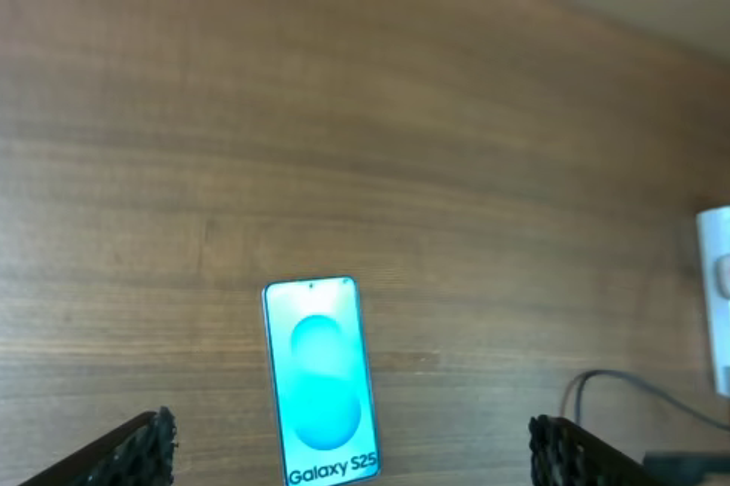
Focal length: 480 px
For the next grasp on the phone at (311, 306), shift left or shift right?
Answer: Left for the phone at (311, 306).
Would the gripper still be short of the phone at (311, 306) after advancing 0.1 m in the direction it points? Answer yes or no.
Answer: Yes
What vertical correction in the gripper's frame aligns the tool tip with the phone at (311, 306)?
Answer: It's 0.105 m down.
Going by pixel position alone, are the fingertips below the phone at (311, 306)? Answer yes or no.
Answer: Yes.
